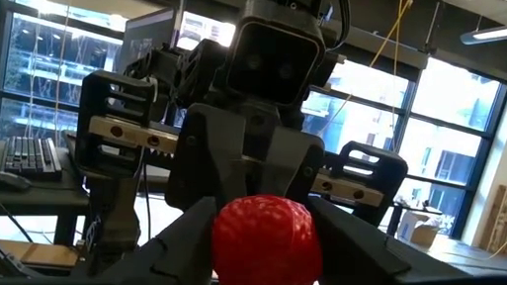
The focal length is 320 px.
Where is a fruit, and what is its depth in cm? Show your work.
Location: (266, 247)
Opposite edges: (213, 266), (317, 240)
Span in the image = √((317 - 213)² + (266 - 240)²) = 107 px
Actual span ≈ 2.9 cm
Distance = focal length × actual span / span in the image = 320 × 2.9 / 107 = 8.7 cm
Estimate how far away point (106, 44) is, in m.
3.283
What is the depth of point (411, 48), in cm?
386.8
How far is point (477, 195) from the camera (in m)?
4.645
